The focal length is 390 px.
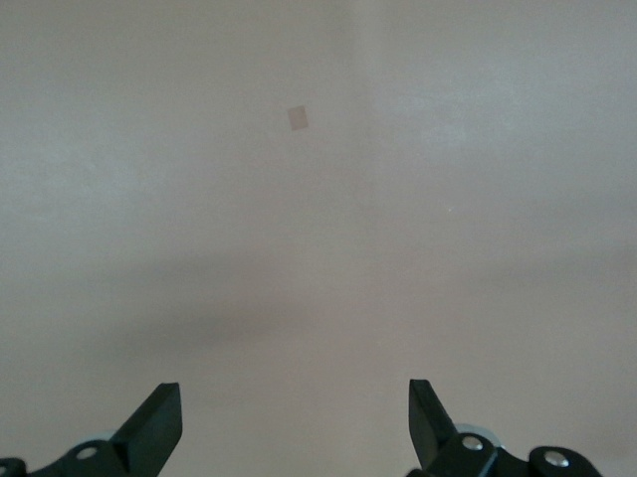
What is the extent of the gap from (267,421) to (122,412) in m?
0.22

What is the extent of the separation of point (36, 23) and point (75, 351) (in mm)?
453

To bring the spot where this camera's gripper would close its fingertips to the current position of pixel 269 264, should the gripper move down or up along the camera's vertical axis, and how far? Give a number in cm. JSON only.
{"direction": "up", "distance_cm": 3.1}

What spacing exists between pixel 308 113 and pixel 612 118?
1.362 feet

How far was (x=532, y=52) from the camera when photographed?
507mm

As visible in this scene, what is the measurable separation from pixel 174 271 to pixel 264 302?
0.14m

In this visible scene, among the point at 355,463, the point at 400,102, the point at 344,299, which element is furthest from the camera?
the point at 355,463

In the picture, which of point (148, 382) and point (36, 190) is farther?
point (148, 382)

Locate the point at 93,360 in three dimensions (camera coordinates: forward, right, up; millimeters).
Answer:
(575, -344, -177)

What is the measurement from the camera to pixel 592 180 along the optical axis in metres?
0.54

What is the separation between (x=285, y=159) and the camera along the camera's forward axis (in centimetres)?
52.9

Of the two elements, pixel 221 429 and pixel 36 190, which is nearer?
pixel 36 190

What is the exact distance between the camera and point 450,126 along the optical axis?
1.715 ft

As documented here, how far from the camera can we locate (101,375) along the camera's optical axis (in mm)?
580

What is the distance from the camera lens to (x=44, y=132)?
0.52 meters

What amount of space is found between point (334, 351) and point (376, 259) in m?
0.15

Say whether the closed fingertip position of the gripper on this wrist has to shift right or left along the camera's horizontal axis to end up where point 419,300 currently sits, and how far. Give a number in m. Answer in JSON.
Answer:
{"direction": "right", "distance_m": 0.154}

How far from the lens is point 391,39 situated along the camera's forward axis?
503 millimetres

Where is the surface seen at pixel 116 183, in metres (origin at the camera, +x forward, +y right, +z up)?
(0.532, -0.284, 0.083)

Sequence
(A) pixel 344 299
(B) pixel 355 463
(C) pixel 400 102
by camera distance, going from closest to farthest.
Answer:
(C) pixel 400 102 < (A) pixel 344 299 < (B) pixel 355 463

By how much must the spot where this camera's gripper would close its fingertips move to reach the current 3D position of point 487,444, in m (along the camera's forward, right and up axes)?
(-0.063, 0.054, 0.009)

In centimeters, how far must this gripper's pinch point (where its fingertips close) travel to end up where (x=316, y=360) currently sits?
43.0

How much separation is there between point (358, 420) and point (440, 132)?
17.54 inches

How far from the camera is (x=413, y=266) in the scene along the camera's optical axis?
0.56 meters

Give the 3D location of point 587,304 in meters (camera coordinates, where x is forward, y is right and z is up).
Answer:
(0.567, 0.394, -0.092)

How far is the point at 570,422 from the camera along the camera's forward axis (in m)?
0.60
